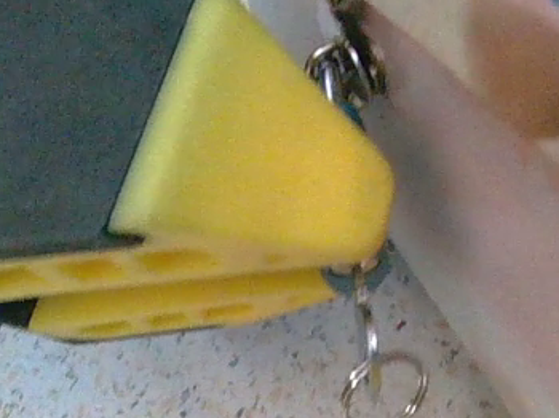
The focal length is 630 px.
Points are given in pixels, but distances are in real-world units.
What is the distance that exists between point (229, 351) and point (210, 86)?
13.1 centimetres

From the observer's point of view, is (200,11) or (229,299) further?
(229,299)

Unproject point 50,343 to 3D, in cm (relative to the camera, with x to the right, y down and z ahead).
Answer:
(-8.3, 4.9, 23.1)

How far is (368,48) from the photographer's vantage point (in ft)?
0.361

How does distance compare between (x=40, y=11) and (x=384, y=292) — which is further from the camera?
(x=384, y=292)

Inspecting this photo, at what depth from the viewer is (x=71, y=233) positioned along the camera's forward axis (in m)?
0.074

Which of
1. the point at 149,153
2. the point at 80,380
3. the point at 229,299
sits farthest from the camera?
the point at 80,380

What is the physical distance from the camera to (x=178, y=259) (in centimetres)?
8.5

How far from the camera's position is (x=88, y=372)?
215mm

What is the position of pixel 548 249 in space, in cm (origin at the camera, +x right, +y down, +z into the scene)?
(3.5, 0.5, 7.9)

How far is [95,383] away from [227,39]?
161mm

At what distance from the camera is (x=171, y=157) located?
7.6 centimetres

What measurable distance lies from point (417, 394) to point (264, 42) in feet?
0.363

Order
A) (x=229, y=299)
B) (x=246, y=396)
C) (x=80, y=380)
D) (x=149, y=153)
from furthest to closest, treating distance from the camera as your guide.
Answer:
(x=80, y=380) > (x=246, y=396) > (x=229, y=299) > (x=149, y=153)

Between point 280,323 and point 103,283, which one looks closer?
point 103,283

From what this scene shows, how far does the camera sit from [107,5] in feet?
0.269

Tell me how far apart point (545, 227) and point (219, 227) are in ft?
0.137

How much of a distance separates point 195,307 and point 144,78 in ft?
0.146

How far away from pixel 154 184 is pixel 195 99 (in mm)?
12

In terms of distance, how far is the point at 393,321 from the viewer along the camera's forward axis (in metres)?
0.179

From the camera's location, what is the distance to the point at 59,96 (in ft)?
0.258

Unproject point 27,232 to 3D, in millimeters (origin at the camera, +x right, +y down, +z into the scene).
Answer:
(-29, 3, 74)

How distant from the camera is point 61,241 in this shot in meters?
0.074
